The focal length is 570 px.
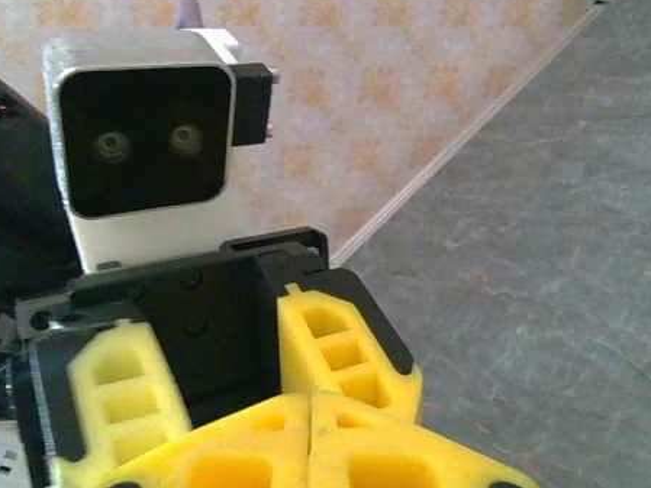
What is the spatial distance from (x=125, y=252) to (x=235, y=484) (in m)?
0.10

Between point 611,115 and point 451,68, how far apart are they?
244mm

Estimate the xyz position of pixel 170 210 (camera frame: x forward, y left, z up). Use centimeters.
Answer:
(16.1, 4.4, 1.0)

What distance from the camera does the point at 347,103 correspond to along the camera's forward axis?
0.71m

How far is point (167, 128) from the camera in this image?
0.14m

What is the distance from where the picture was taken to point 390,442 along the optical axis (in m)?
0.07

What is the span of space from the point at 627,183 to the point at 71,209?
1.574 feet

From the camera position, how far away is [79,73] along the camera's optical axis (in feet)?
0.41

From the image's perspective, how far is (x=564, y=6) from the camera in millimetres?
762

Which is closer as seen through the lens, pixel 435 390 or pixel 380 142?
pixel 435 390

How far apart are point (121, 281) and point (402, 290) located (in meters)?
0.46

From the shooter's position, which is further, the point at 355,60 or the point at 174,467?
the point at 355,60

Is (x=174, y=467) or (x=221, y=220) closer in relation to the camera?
(x=174, y=467)

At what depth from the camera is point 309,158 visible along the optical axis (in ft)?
2.38

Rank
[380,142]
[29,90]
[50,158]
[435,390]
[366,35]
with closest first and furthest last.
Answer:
[50,158], [435,390], [29,90], [366,35], [380,142]

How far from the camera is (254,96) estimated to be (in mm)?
146

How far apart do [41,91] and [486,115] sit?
1.693ft

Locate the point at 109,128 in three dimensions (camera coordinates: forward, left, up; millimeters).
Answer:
(135, 53, 28)

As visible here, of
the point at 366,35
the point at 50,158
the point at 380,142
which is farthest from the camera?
the point at 380,142

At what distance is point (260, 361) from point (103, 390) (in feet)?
0.21

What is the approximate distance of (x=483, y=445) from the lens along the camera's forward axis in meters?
0.43

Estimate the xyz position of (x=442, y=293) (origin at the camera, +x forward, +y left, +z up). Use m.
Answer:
(0.548, -0.112, -0.046)

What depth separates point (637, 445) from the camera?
362 millimetres
